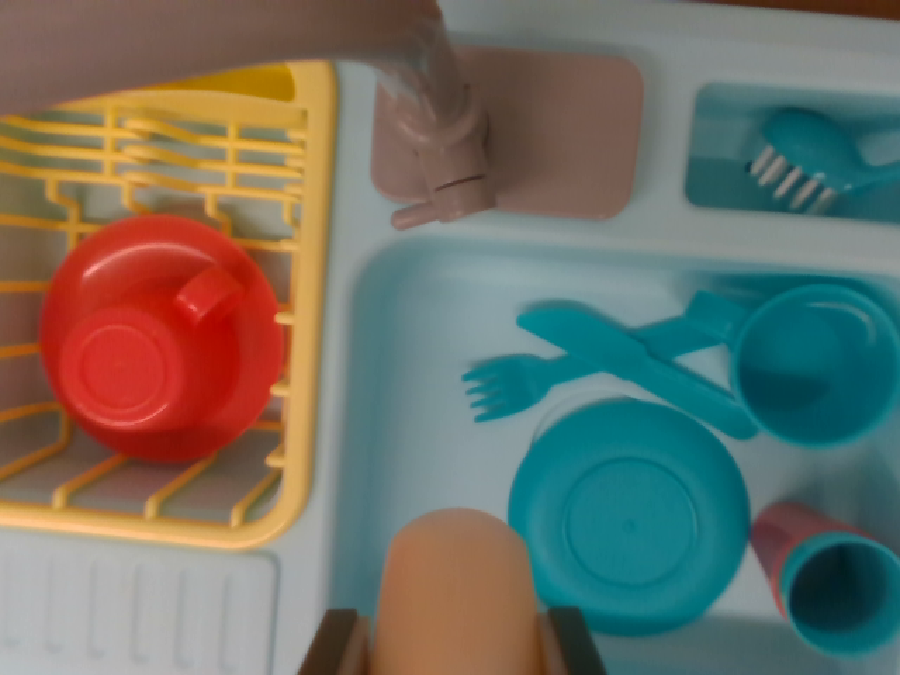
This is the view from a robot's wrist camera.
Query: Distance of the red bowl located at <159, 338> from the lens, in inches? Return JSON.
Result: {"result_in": 12.2}
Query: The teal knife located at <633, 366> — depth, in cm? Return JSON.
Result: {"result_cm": 35.0}
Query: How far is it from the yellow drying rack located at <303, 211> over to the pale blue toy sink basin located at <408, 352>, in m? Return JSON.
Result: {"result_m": 0.089}
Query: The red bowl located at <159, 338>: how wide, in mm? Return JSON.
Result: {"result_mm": 98}
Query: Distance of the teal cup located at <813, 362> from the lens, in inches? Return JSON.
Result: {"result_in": 13.6}
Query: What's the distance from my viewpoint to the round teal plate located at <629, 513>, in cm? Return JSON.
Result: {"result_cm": 34.8}
